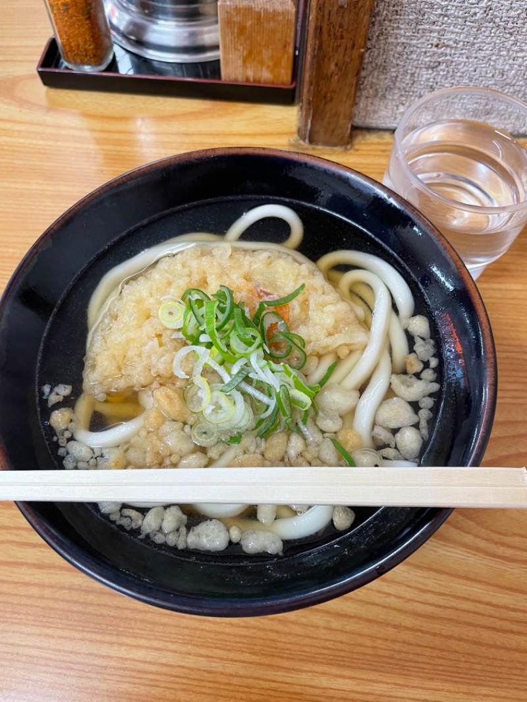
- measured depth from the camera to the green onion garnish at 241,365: 27.6 cm
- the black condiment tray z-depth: 37.8 cm
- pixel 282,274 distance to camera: 30.5 cm
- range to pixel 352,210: 30.3 cm
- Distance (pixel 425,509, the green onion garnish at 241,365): 8.8 cm
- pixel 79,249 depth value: 29.5 cm
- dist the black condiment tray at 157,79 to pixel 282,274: 15.1 cm
